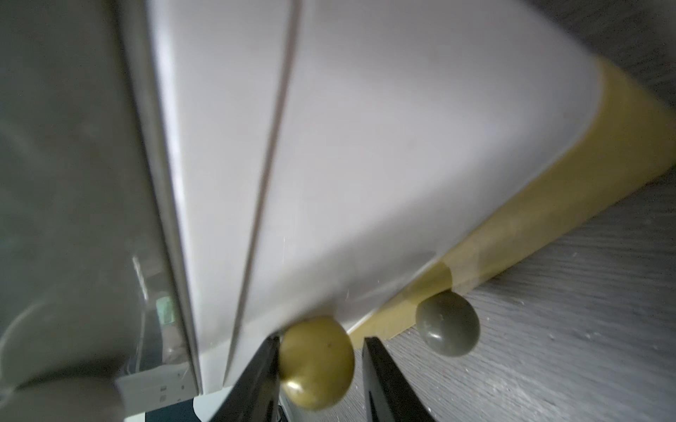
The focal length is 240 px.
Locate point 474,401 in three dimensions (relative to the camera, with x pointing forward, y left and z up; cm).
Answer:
(14.1, -8.9, -10.5)

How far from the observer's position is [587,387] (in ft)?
0.323

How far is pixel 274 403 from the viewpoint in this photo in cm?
9.0

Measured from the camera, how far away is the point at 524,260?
0.117 meters

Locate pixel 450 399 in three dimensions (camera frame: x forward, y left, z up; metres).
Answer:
(0.155, -0.082, -0.114)

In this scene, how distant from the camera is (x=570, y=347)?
103 millimetres

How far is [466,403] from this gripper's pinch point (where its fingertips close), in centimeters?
11.5

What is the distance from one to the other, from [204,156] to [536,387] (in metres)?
0.167

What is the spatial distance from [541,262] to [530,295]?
0.017 meters

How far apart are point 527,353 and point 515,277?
3.5 cm

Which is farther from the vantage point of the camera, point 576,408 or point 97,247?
point 576,408

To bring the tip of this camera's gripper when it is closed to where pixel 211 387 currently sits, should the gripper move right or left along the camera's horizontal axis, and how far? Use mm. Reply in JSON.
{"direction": "left", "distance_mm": 66}

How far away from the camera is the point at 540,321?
0.112 meters

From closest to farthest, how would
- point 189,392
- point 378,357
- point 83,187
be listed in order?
1. point 83,187
2. point 378,357
3. point 189,392

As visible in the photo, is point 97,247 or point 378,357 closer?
point 97,247

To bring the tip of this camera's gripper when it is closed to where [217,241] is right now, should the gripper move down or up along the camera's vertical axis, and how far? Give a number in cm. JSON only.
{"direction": "up", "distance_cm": 4.5}

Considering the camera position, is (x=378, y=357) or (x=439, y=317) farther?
(x=439, y=317)

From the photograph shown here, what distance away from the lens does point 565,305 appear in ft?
0.342

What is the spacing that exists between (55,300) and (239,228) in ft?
0.136

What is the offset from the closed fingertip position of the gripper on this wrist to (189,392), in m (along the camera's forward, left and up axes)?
(0.029, 0.072, -0.038)

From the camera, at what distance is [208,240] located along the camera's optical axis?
0.153ft

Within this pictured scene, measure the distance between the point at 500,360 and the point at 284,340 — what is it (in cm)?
12.2

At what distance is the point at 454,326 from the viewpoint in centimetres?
10.6

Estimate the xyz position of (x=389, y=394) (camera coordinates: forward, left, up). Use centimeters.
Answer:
(6.6, -1.8, -4.8)

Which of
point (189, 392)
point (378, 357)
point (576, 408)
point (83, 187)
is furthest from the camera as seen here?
point (189, 392)

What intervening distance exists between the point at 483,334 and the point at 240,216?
154mm

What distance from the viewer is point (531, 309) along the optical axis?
11.5 cm
